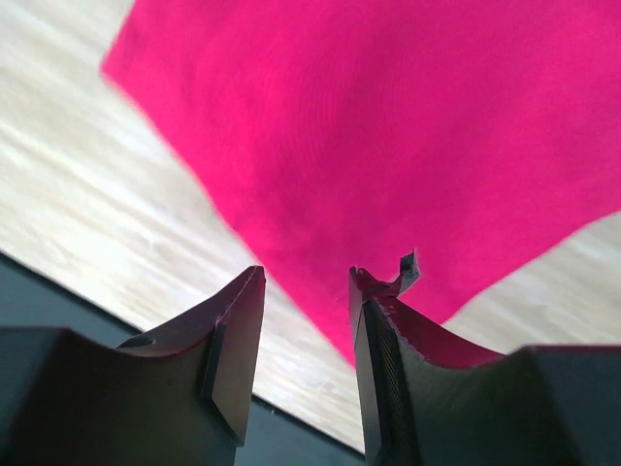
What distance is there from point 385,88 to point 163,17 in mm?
95

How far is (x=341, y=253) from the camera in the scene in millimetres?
180

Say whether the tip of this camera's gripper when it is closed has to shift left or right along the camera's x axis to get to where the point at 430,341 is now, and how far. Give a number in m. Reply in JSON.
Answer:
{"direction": "right", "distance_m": 0.028}

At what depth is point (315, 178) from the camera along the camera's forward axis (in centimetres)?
16.9

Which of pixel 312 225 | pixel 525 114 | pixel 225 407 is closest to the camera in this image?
pixel 225 407

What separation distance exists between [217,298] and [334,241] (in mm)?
82

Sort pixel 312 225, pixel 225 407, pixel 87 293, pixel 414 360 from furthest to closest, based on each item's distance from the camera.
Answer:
pixel 87 293
pixel 312 225
pixel 225 407
pixel 414 360

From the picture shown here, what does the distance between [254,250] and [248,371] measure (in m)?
0.078

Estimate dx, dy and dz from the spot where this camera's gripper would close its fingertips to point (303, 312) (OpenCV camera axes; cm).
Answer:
(-0.2, 2.3, 4.6)

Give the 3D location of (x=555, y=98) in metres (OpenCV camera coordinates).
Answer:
(0.094, -0.052, 0.144)

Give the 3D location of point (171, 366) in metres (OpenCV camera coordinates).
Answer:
(-0.020, 0.019, 0.054)

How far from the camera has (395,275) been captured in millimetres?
180

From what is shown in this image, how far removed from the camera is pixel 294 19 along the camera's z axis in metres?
0.147

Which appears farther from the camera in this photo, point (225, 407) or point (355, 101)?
point (355, 101)

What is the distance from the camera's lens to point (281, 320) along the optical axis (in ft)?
0.655

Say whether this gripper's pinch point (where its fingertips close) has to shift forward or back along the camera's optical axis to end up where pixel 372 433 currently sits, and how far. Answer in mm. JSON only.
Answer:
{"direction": "back", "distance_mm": 52}

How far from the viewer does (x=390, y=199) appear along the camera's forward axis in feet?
0.551

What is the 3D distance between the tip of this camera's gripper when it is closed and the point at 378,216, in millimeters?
47

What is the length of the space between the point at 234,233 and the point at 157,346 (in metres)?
0.118

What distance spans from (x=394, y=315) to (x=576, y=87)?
118mm

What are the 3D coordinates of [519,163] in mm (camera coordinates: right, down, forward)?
(85, -28, 155)

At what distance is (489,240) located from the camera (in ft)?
0.553

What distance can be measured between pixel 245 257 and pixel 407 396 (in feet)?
0.444

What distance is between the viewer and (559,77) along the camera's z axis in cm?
14.1

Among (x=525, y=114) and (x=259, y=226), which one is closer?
(x=525, y=114)

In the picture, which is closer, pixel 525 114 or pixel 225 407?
pixel 225 407

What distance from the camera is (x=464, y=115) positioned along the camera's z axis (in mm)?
152
